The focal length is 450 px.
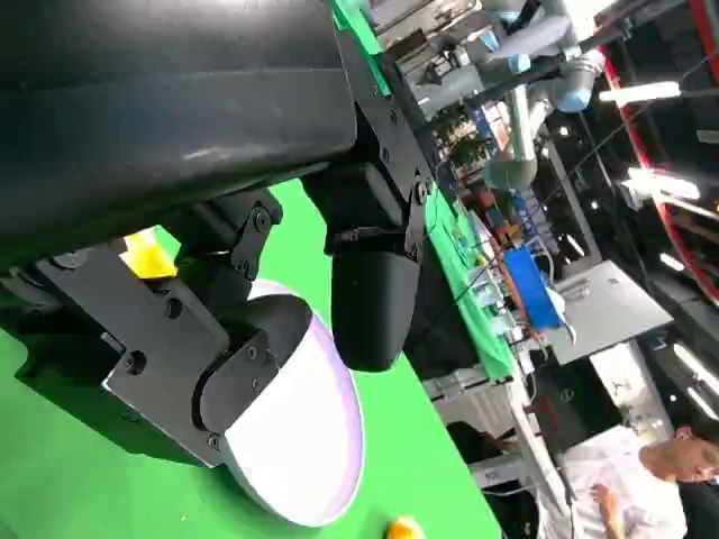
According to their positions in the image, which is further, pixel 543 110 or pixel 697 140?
pixel 697 140

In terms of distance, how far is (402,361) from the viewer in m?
0.72

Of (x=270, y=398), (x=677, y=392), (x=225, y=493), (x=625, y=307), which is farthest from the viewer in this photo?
(x=677, y=392)

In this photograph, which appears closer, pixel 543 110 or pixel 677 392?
pixel 543 110

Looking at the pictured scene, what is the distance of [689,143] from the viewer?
4.39 meters

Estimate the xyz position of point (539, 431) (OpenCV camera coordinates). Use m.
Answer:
(0.581, 0.537, 1.466)

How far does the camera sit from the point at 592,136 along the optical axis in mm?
5021

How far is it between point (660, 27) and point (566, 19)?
11.317 ft

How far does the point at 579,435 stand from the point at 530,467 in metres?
0.22

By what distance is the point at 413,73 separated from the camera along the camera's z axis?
5.462 ft

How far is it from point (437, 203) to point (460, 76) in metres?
0.59

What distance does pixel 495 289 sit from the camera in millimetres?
1205

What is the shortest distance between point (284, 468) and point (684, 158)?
5545 millimetres

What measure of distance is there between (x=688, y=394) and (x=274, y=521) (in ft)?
15.28

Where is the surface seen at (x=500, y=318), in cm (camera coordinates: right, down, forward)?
(37.9, 13.3, 124.5)

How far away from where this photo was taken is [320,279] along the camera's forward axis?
0.57m

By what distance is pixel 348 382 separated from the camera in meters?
0.45

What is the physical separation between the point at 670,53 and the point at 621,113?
0.81 meters

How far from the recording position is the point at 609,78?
15.784 ft

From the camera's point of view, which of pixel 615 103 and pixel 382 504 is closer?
pixel 382 504

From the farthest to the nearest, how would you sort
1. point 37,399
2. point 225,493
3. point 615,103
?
point 615,103, point 225,493, point 37,399

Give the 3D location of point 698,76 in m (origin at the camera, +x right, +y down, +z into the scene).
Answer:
(3.004, -1.764, 3.949)

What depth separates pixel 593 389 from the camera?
1.44m
